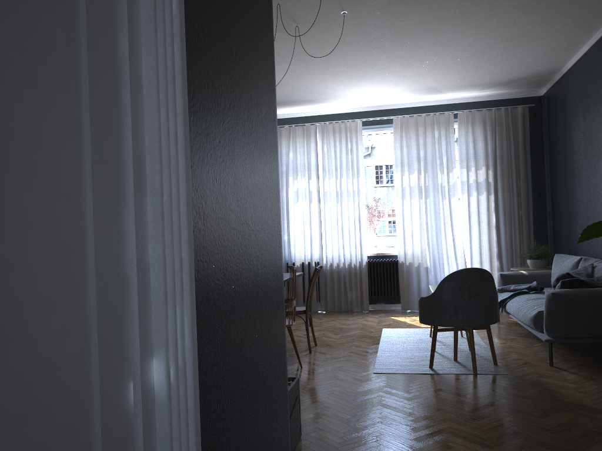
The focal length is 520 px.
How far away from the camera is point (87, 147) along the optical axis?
92cm

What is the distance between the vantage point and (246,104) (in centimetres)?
181

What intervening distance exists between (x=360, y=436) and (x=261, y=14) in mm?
2149

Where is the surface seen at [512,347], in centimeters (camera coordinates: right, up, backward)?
(196, -105, -482)

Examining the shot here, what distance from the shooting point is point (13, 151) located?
2.45ft

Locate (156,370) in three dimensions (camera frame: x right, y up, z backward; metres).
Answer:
(-0.30, -0.28, -1.07)

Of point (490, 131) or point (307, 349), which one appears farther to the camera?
point (490, 131)

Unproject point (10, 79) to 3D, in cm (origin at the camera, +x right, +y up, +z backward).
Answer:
(-42, 22, -75)

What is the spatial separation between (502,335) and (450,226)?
2245 mm

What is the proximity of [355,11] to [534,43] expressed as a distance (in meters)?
2.14

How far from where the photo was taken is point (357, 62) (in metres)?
5.73

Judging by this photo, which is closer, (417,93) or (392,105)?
(417,93)

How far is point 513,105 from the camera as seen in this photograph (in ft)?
24.0

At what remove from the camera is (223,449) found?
4.72 feet

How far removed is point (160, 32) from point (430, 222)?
6587 millimetres

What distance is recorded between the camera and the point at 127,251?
3.37 feet

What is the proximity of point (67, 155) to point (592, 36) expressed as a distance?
580cm

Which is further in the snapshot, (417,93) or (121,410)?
(417,93)

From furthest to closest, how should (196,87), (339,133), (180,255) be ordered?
(339,133), (196,87), (180,255)

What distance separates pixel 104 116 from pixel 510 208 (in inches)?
274

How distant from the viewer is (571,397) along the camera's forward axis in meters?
3.32

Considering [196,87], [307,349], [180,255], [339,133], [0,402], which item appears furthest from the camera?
[339,133]

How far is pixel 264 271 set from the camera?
195 cm
